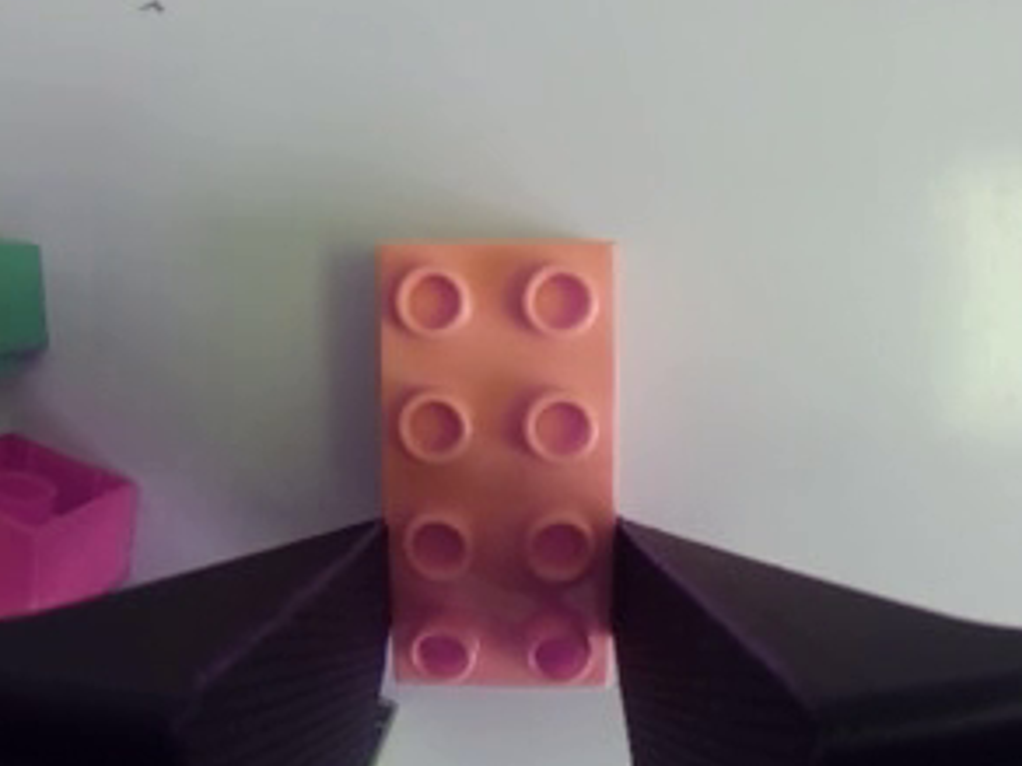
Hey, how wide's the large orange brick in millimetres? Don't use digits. thirty-two millimetres
